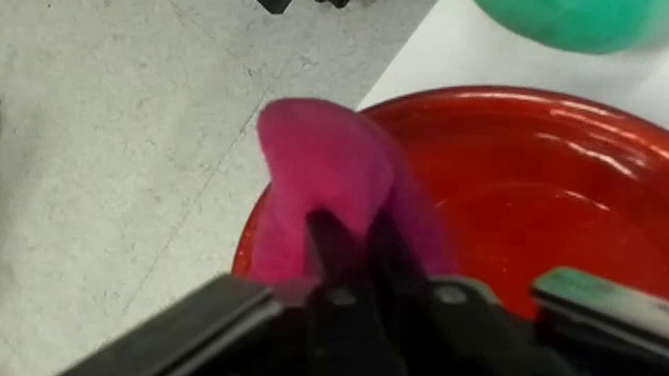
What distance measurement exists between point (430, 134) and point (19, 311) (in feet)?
3.46

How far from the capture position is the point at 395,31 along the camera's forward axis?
0.77 meters

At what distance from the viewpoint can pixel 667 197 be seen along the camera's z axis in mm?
201

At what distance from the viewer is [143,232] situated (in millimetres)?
978

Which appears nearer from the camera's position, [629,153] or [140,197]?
[629,153]

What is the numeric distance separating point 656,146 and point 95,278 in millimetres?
949

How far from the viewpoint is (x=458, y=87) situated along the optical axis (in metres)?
0.20

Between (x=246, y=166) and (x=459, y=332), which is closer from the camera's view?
(x=459, y=332)

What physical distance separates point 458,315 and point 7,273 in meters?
1.12

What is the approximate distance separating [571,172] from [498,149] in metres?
0.02

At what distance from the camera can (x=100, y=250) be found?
3.347 ft

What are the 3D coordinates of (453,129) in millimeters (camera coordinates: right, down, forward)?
(31, -16, 212)

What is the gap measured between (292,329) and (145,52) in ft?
2.79

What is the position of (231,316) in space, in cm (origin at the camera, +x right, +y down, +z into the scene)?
(-1.6, 2.0, 11.8)

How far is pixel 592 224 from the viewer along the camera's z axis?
23.5cm

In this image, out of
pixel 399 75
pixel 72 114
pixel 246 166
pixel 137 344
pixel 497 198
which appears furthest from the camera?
pixel 72 114

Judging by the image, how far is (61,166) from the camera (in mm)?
1027

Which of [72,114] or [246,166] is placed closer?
[246,166]

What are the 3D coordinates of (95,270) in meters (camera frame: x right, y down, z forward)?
(-0.329, 0.114, 1.031)

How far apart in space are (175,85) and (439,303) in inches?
32.28

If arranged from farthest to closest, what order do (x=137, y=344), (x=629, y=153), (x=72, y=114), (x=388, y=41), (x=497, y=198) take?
(x=72, y=114)
(x=388, y=41)
(x=497, y=198)
(x=629, y=153)
(x=137, y=344)

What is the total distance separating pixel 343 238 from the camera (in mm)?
157

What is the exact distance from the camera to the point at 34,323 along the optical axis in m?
1.11
